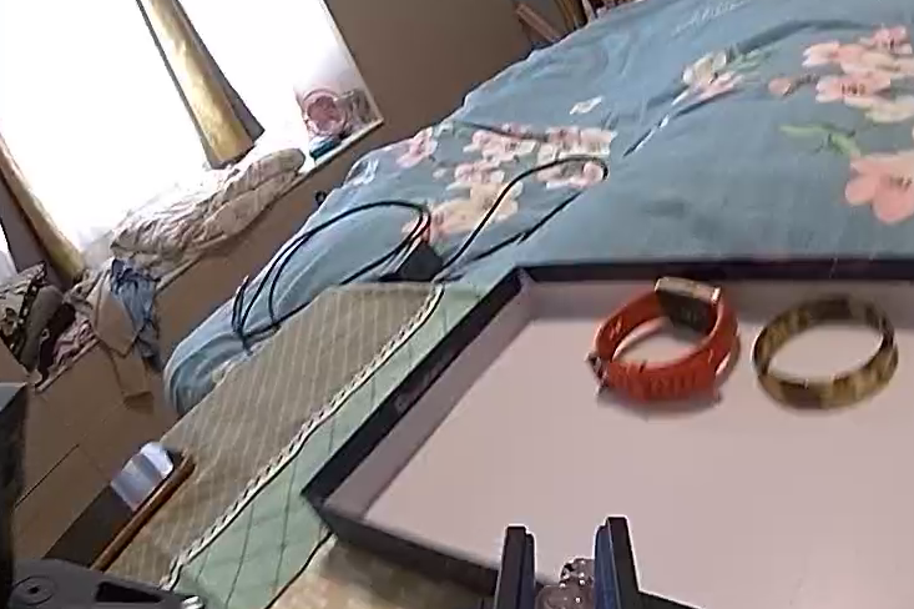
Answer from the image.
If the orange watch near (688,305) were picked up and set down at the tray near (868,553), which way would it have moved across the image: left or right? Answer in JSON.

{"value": "right"}

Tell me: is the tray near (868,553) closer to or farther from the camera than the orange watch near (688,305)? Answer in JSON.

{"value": "closer"}

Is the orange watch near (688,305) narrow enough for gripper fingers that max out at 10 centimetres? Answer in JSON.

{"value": true}

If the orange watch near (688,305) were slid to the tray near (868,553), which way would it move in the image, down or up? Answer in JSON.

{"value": "down"}

